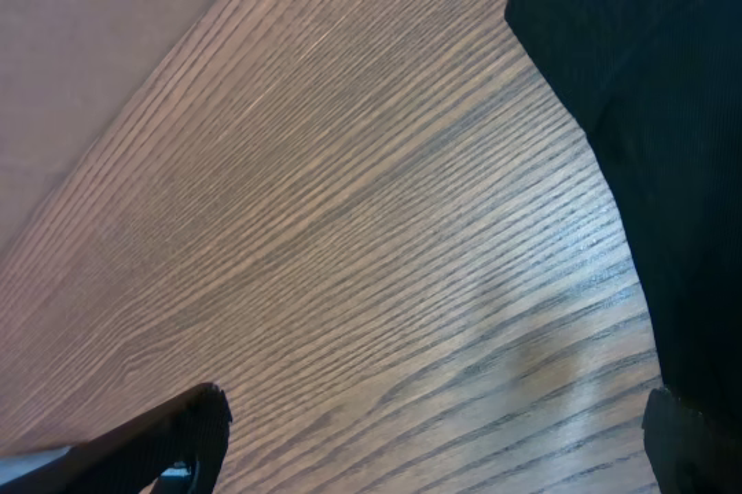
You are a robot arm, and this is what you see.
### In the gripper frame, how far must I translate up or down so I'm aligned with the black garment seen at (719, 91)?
5.7 centimetres up

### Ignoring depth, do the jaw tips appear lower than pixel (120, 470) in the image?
No

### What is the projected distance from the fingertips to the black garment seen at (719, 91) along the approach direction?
About 7.9 centimetres

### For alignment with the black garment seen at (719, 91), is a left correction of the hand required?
No

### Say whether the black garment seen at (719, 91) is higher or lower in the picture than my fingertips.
Higher

